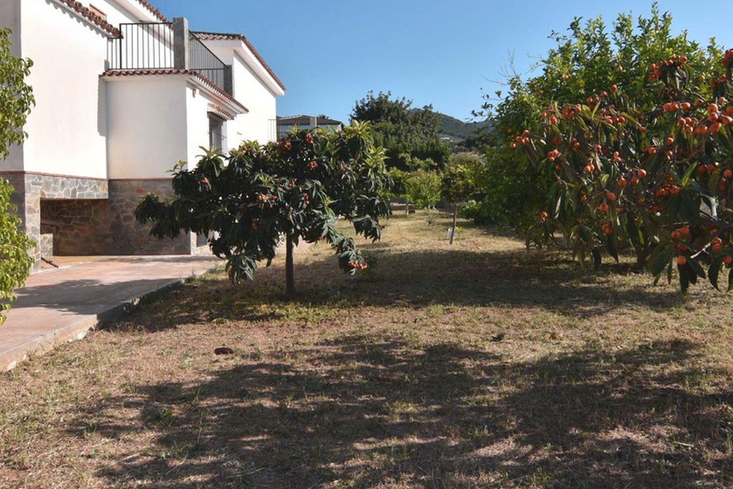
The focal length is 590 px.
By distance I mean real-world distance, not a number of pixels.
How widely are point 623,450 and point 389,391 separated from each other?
1.68m

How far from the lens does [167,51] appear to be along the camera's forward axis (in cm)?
1656

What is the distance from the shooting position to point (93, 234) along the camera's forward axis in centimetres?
1331

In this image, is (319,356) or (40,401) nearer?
(40,401)

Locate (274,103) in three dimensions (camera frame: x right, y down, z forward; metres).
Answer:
(-3.84, -5.89, 24.58)

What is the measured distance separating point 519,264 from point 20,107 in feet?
30.0

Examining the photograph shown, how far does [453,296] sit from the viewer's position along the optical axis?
8490 mm

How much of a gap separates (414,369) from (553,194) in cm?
191

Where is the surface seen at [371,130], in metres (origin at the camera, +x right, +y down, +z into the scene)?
(0.07, -1.52, 7.84)

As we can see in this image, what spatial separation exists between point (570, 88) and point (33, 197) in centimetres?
917

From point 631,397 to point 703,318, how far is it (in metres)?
3.16

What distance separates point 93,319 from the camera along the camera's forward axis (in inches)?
263

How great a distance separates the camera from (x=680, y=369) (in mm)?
4948

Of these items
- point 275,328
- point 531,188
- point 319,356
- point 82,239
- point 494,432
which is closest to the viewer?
point 494,432

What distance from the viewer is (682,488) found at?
3100mm

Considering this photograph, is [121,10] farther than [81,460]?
Yes

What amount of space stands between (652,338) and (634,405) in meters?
2.04

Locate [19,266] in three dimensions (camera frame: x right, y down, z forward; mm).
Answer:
(-2181, 132, 3800)

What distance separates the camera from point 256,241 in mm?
6754

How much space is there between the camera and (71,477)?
3.26 m

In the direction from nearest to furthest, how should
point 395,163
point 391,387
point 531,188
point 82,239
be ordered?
point 391,387, point 531,188, point 82,239, point 395,163

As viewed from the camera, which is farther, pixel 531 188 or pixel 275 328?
pixel 531 188

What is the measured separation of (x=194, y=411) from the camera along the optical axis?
418 cm
